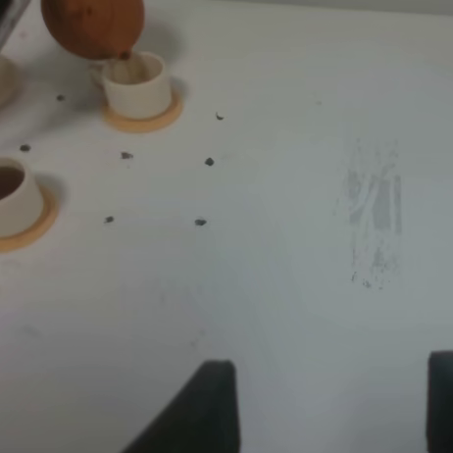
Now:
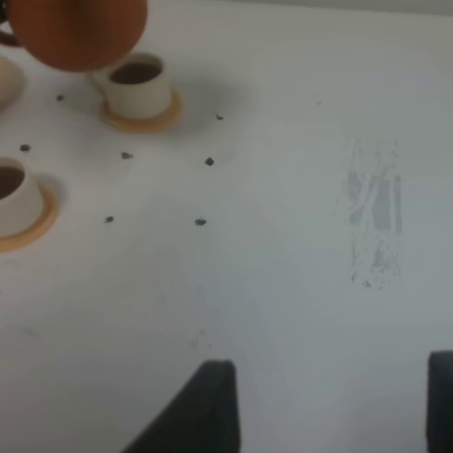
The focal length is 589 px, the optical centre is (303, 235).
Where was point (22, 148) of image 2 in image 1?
[21, 148]
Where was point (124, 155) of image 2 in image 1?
[123, 155]
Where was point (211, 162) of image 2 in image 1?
[211, 162]
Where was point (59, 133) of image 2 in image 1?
[59, 133]
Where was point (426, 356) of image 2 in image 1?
[426, 356]
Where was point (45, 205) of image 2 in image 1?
[45, 205]
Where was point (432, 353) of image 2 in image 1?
[433, 353]
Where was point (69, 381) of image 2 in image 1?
[68, 382]
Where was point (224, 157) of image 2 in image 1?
[223, 157]
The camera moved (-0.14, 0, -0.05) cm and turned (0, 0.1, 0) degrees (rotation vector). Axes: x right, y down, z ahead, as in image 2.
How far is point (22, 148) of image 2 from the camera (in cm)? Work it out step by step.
In image 1: (21, 148)
Lens distortion: small
With the camera's turn undone = (21, 148) rotated by (0, -0.1, 0) degrees = (20, 148)
Parallax in x = 20 - 22 = -2 px, too small to triangulate
Depth by eye ≈ 50.3 cm
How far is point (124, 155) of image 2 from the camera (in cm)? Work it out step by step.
In image 1: (123, 155)
Lens distortion: small
With the camera's turn undone = (123, 155) rotated by (0, -0.1, 0) degrees = (122, 155)
Parallax in x = 122 - 124 = -2 px, too small to triangulate
Depth by eye ≈ 50.0 cm
